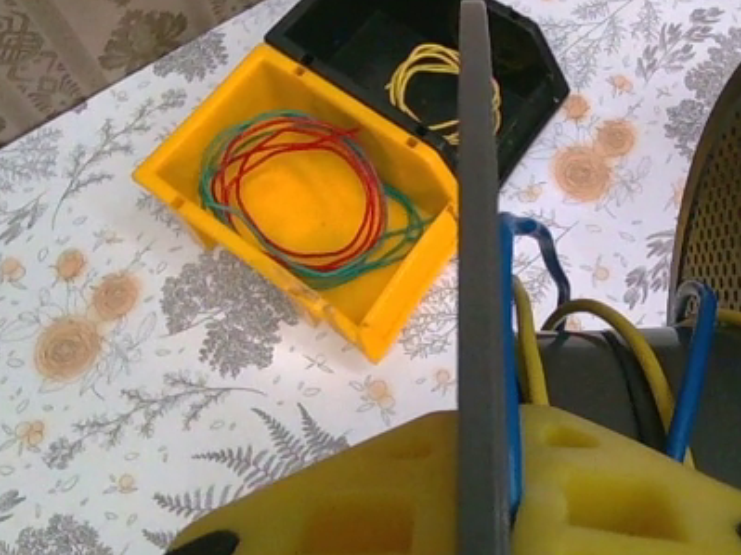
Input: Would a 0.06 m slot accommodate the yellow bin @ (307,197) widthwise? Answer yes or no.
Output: No.
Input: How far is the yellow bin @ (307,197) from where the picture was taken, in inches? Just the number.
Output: 20.1
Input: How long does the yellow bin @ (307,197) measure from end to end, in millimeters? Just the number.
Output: 182
